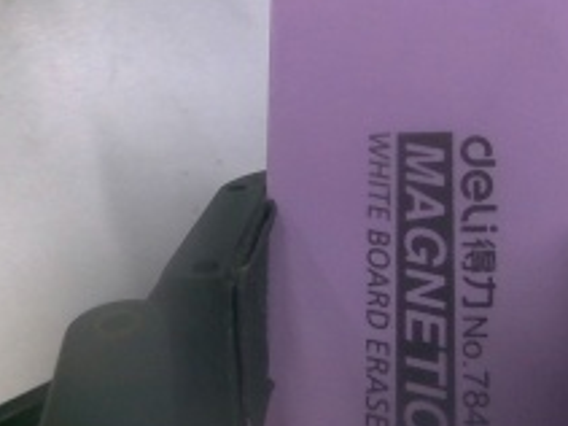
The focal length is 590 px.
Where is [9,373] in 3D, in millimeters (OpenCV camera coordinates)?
(-50, 30, 119)

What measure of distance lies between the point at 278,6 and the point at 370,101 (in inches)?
0.79

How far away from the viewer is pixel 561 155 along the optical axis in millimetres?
70

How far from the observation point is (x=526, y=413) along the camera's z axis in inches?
2.71

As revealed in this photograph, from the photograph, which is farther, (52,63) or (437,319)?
(52,63)

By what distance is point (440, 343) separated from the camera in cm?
7.2

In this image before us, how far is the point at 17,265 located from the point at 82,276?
0.041 feet

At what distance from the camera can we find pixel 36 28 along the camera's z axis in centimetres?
16.5

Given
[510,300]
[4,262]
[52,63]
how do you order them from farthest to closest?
[52,63] → [4,262] → [510,300]

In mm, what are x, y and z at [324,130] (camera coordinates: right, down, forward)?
(6, -11, 80)

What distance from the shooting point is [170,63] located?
173 millimetres

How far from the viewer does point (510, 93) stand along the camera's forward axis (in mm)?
73

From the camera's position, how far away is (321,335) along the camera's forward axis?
7.7cm

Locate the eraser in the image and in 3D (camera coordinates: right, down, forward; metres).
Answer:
(434, 192), at (0.020, -0.003, 0.074)

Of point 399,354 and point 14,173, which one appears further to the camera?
point 14,173

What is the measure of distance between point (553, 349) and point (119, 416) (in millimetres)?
49

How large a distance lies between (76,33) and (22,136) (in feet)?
0.13

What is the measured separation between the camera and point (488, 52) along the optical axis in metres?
0.07
